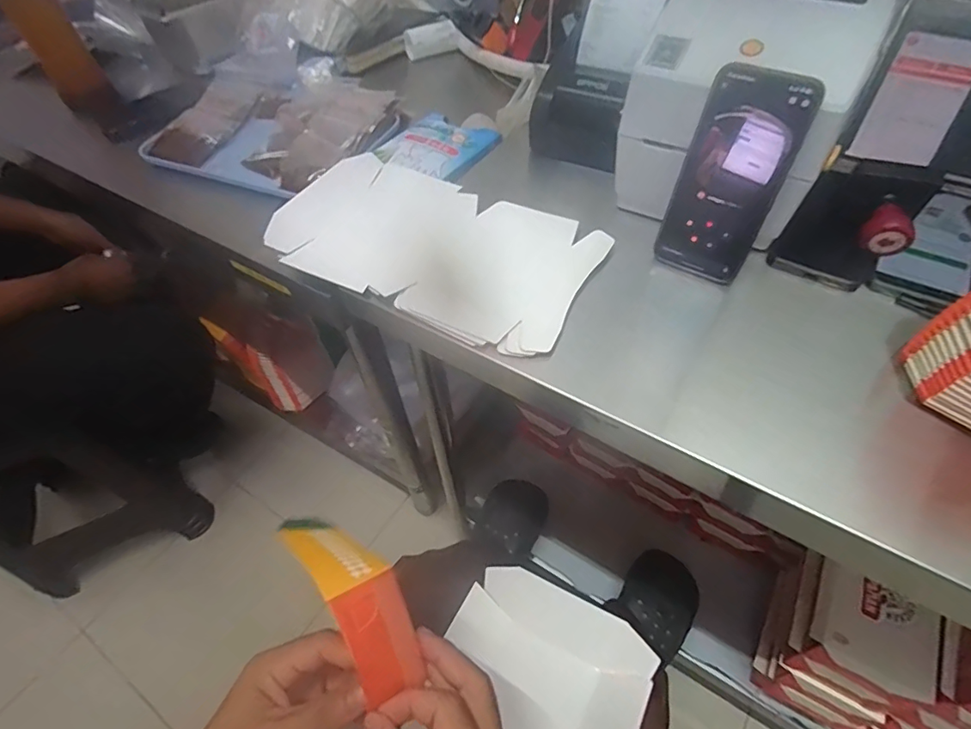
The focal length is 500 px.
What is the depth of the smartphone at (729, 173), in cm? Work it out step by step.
Edge pixels: (776, 69), (699, 275)
True span parallel to the image plane ≈ 18.5 cm
Span in the image = √((776 − 699)² + (275 − 69)²) = 220 px
Distance from the camera = focal length × true span ÷ span in the image = 500 × 18.5 ÷ 220 = 42.0 cm
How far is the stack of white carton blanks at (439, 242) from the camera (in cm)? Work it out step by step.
Edge pixels: (277, 209), (571, 306)
True span parallel to the image plane ≈ 31.4 cm
Span in the image = √((571 − 277)² + (306 − 209)²) = 310 px
Distance from the camera = focal length × true span ÷ span in the image = 500 × 31.4 ÷ 310 = 50.6 cm
